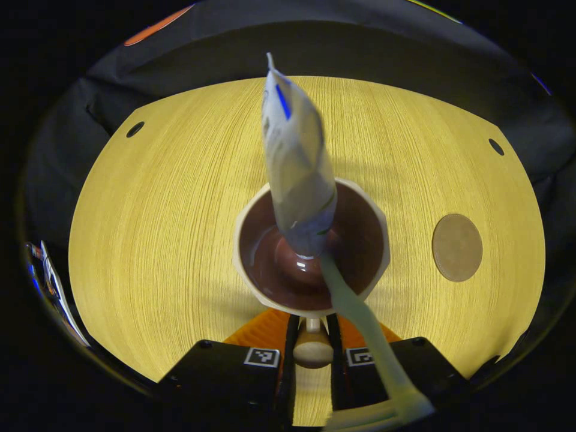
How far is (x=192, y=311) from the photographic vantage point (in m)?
0.228

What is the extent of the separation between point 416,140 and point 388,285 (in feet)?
0.995

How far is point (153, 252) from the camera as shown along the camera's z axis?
0.845 feet

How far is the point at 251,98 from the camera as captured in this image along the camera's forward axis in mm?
325

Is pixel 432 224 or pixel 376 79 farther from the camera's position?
pixel 376 79

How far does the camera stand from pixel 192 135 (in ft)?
1.035

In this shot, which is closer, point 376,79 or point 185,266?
point 185,266

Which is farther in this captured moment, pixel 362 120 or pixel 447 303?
pixel 362 120

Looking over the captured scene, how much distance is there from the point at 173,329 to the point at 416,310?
37.8 centimetres

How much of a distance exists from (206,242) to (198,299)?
0.095m

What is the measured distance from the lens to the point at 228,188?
27.5cm

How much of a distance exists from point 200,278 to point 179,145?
0.925 ft

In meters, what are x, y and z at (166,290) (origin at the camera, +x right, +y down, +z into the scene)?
(-0.198, 0.130, 0.238)

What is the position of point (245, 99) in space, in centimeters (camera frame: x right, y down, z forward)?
(-9.8, -27.2, 32.6)

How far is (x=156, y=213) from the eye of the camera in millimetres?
277

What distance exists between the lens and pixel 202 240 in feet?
0.840

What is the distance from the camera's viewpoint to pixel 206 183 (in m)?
0.283

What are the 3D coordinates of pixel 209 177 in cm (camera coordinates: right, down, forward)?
(-12.8, -7.0, 28.5)

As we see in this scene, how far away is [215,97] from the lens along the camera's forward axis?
341mm

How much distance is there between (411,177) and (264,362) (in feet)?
1.061

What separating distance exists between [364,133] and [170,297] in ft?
1.475
